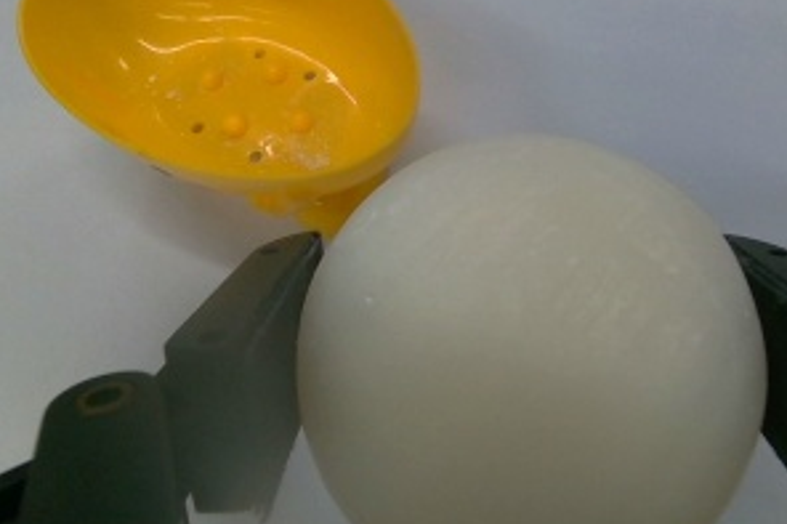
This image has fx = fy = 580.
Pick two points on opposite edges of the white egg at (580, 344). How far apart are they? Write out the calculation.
True size ≈ 6.3 cm
Endpoints: (301, 344), (761, 344)
Size in the image = 761 - 301 = 460 px
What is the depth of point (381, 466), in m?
0.073
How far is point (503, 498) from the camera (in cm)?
7.0
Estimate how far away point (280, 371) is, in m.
0.076
